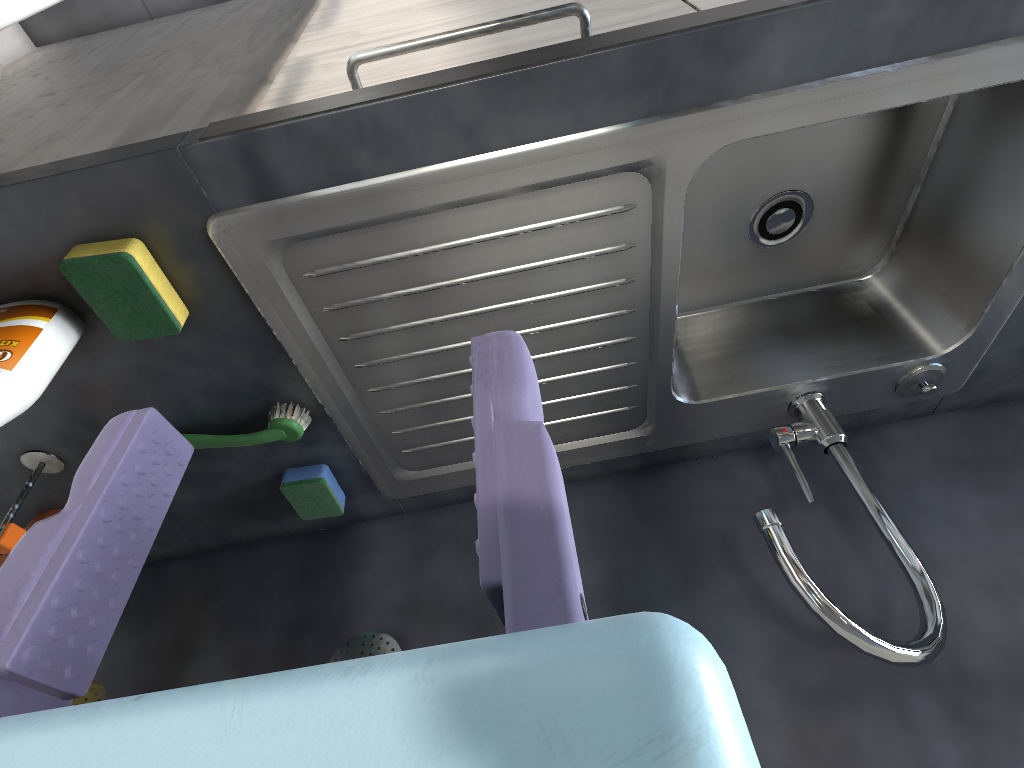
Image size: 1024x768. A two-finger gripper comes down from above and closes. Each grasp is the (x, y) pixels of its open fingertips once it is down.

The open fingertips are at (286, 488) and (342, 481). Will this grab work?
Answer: Yes

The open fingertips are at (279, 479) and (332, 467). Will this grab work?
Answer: Yes

